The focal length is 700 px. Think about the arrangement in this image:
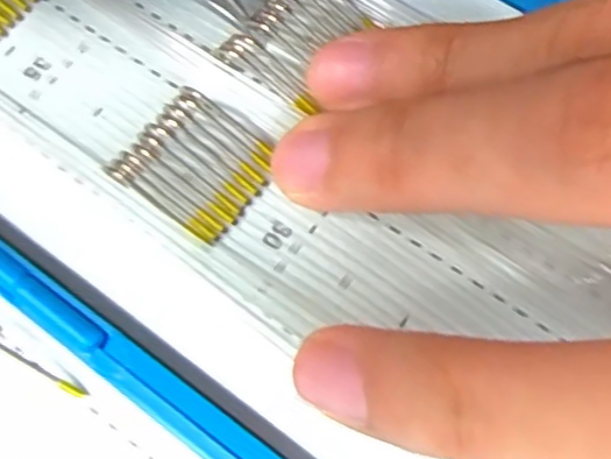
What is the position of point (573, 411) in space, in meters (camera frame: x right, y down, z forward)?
(0.025, 0.017, 0.064)

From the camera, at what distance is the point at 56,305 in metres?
0.10

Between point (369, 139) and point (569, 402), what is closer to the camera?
point (569, 402)

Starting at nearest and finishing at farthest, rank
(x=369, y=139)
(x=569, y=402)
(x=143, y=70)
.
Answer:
(x=569, y=402)
(x=369, y=139)
(x=143, y=70)

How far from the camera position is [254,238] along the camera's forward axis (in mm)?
107

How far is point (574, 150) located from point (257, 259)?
0.171 feet

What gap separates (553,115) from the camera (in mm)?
71

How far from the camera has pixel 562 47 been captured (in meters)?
0.09

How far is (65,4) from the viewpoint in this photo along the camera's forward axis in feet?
0.41

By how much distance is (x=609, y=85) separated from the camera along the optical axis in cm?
6.8

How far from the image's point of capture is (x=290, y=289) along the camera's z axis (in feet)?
0.34

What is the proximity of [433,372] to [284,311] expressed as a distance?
34mm

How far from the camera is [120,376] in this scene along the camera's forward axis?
0.09 meters

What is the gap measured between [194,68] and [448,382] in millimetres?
72

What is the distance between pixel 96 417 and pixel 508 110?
0.225ft

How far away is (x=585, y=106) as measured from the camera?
69 millimetres

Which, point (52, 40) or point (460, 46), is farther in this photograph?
point (52, 40)

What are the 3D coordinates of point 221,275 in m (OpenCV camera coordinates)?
(-0.012, 0.007, 0.105)

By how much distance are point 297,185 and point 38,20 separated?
57 millimetres

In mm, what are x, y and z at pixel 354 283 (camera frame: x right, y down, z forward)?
(7, 8, 104)

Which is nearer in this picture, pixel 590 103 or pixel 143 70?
pixel 590 103

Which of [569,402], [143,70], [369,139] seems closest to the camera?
[569,402]
